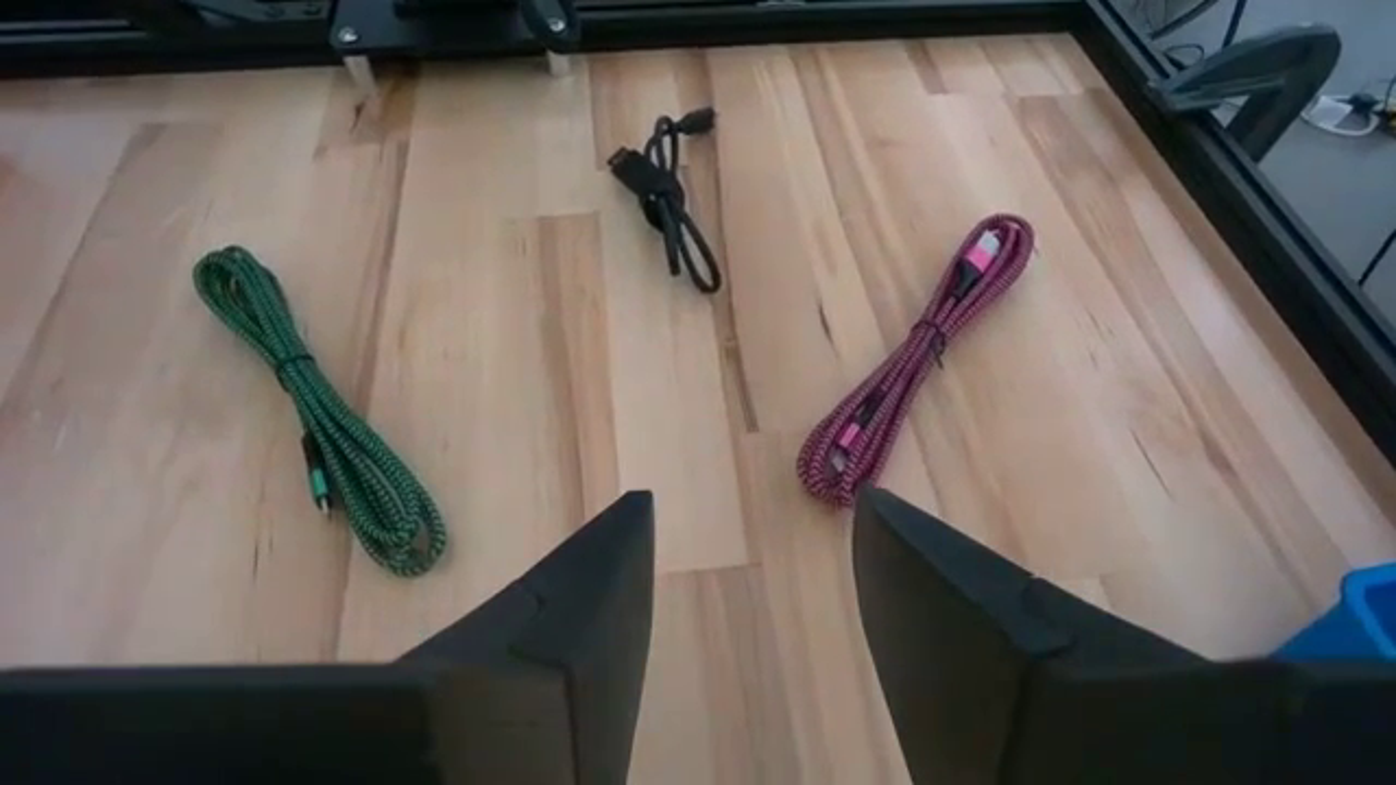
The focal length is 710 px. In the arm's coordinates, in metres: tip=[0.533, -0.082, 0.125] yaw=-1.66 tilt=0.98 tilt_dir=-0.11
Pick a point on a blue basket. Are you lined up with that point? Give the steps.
Blue basket: pixel (1349, 633)
Going straight down, the gripper lands at: (717, 705)
Error right in the picture ≈ 0.161 m
Error up in the picture ≈ 0.007 m
Picture right, in the arm's axes = (cos(yaw), sin(yaw)) = (cos(-1.66), sin(-1.66)) = (-0.089, -0.996)
Picture up, in the arm's axes = (-sin(yaw), cos(yaw)) = (0.996, -0.089)
Move = error right × picture right + error up × picture up = 0.161 × (-0.089, -0.996) + 0.007 × (0.996, -0.089) = (-0.007, -0.161) m
Target = tip + move = (0.533, -0.082) + (-0.007, -0.161) = (0.526, -0.243) m
Length of the move = √((-0.007)² + (-0.161)²) = 0.161 m
Lined up (within 0.02 m)? 0.161 ≥ 0.02, so no
